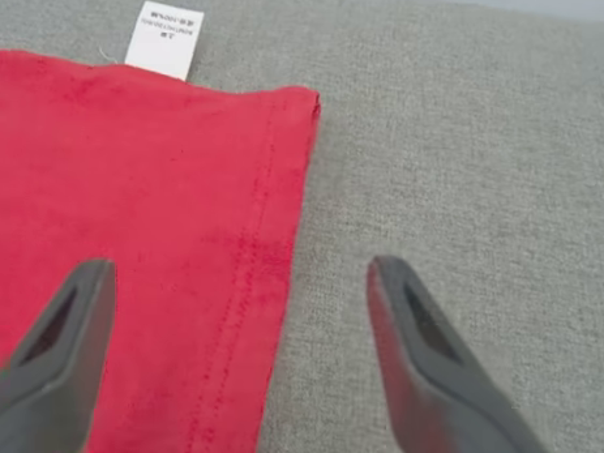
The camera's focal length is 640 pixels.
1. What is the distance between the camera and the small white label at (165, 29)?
26.0 cm from the camera.
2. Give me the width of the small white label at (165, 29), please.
Around 2.5 cm, I'd say.
